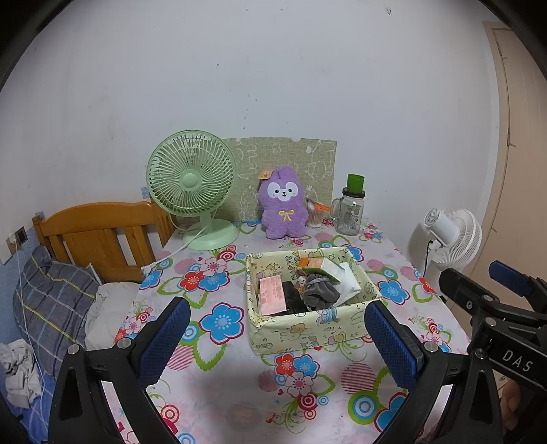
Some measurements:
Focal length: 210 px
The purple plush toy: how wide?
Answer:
About 12.8 cm across.
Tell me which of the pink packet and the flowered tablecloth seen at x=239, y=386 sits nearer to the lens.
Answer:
Pretty sure it's the flowered tablecloth.
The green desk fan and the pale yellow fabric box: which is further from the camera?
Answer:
The green desk fan is deeper.
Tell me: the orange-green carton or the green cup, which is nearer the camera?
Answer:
Should be the orange-green carton.
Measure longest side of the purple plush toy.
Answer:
I'd say 20.9 cm.
